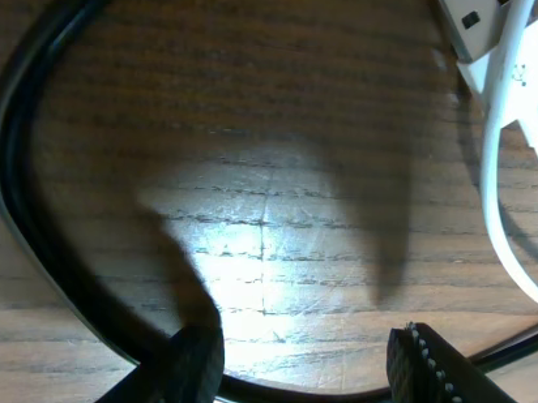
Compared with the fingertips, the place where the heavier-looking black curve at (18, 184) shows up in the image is higher.
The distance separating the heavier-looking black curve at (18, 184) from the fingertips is 0.064 m.
